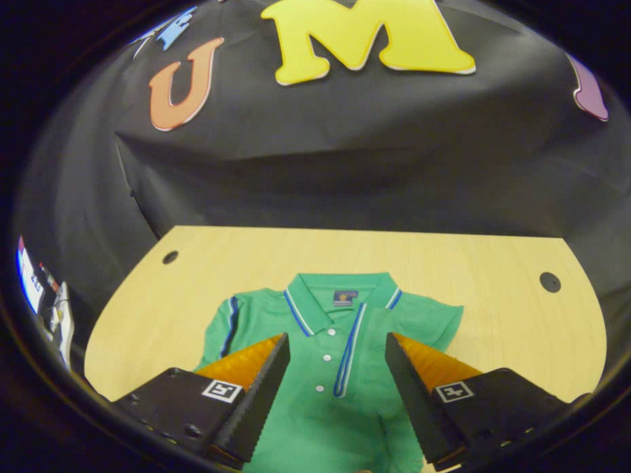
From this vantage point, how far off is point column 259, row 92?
roughly 32.8 cm
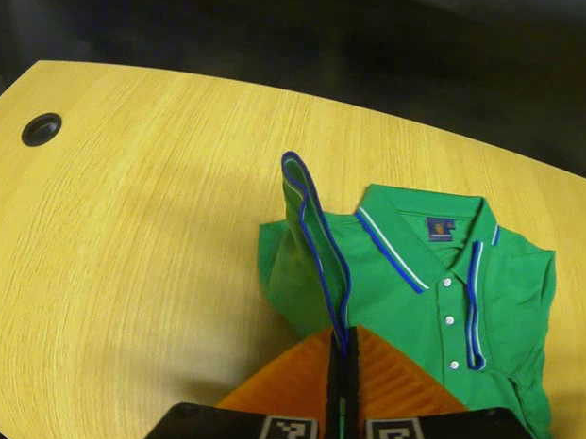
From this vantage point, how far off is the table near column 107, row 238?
roughly 22.1 cm
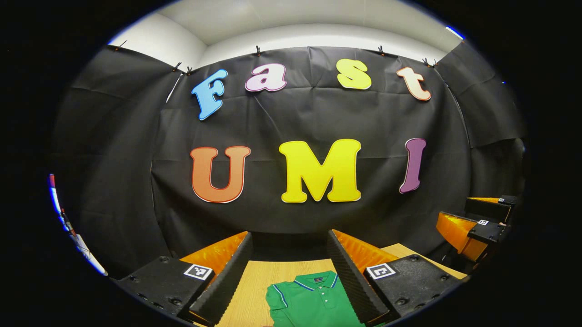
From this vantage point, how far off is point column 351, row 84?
roughly 57.2 cm
